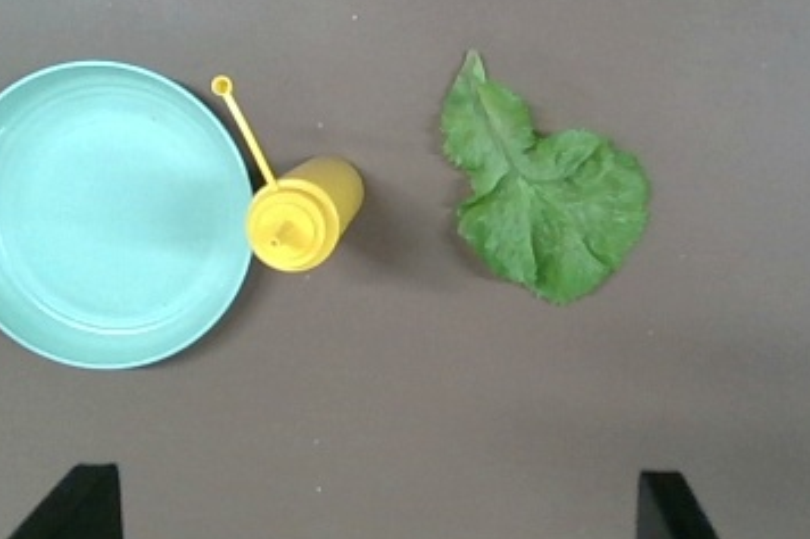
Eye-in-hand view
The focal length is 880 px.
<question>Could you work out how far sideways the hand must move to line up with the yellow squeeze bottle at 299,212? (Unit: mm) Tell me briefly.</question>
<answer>From here, 58 millimetres left.</answer>
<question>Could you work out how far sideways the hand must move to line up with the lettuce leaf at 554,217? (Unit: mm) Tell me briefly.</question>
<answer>From here, 85 millimetres right.</answer>
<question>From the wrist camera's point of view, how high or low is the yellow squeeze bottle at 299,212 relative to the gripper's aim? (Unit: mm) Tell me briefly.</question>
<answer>Roughly 8 millimetres up.</answer>
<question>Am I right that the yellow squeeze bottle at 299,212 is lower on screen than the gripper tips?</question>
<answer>No.</answer>
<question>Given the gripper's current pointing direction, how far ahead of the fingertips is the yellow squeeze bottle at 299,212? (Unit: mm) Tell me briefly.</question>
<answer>Still 269 millimetres.</answer>
